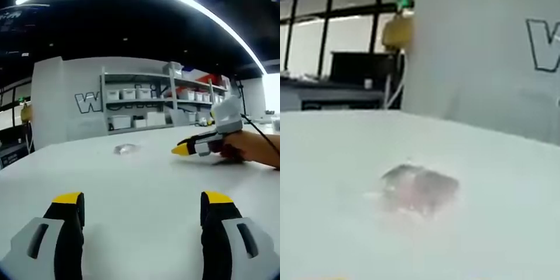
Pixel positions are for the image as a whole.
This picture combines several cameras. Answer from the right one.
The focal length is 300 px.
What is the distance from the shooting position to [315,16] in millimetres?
4272

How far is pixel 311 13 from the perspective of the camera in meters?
4.308

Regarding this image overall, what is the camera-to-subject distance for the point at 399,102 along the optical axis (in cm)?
297.5

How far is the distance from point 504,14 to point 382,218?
2.681 m

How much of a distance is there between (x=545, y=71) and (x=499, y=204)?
2411 mm

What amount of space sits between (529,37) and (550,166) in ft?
7.258

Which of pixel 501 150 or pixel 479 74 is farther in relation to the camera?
pixel 479 74

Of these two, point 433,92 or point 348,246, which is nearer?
point 348,246

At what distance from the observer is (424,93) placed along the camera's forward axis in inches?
112.68

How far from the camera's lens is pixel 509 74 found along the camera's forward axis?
2550mm

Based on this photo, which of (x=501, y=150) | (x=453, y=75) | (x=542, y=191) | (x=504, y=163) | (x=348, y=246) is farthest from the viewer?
(x=453, y=75)

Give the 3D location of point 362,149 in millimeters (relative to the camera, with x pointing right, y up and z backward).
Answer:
(-94, -15, -485)

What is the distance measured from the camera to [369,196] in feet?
0.971

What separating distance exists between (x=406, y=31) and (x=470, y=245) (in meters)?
2.549

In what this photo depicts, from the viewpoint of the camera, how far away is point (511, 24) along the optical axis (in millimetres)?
2483

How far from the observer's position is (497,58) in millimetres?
2576

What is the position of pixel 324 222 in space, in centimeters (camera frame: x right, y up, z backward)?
(-7.6, -6.7, -22.5)

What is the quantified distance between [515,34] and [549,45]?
323 mm

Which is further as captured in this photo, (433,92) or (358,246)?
(433,92)

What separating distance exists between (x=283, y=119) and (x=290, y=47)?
14.969 ft

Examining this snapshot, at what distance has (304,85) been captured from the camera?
7.372 feet

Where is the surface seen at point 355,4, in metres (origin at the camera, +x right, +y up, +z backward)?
(-0.893, 1.953, -3.929)

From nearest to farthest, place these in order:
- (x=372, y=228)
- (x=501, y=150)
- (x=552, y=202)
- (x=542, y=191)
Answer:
(x=372, y=228) → (x=552, y=202) → (x=542, y=191) → (x=501, y=150)
